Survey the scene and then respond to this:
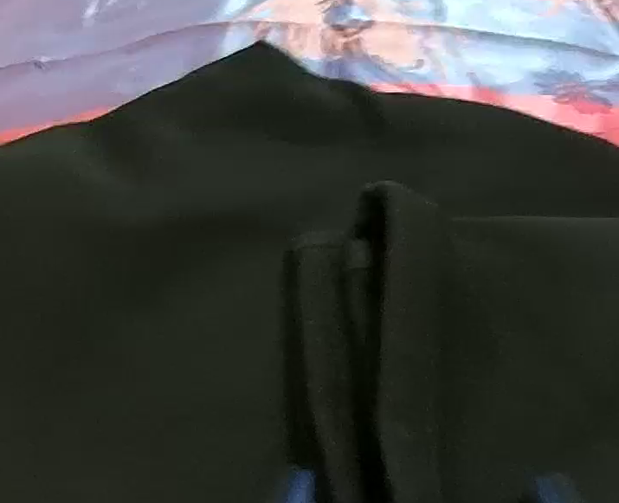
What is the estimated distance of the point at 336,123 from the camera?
18.6 cm

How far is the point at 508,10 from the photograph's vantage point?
29.8 centimetres

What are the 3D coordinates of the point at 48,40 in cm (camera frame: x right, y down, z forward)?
(-16.1, -13.0, 27.3)

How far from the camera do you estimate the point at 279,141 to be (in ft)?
0.59

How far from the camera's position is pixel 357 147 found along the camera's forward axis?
0.589 feet

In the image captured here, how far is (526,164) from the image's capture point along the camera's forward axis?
0.564 feet

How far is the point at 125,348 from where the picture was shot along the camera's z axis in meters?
0.13

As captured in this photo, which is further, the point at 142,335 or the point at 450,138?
the point at 450,138

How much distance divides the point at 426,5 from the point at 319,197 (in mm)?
199

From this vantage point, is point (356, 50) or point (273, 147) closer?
point (273, 147)

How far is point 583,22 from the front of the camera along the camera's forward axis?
0.30 meters

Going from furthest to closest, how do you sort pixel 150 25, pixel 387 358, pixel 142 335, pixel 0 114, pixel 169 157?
pixel 150 25, pixel 0 114, pixel 169 157, pixel 142 335, pixel 387 358

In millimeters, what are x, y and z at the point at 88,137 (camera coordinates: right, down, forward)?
(-82, -44, 180)

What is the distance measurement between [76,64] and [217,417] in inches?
8.76

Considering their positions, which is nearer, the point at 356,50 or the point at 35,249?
the point at 35,249

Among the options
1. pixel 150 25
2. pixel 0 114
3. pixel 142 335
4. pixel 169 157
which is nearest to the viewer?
pixel 142 335

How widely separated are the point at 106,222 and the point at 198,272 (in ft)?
0.12

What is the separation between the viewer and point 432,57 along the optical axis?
25.6cm

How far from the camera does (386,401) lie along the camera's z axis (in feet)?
0.35

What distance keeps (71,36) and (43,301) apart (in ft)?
0.68

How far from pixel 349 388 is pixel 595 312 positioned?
0.227ft

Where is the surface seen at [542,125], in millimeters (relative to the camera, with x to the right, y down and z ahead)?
(83, -49, 180)

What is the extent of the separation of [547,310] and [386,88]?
14.5 cm
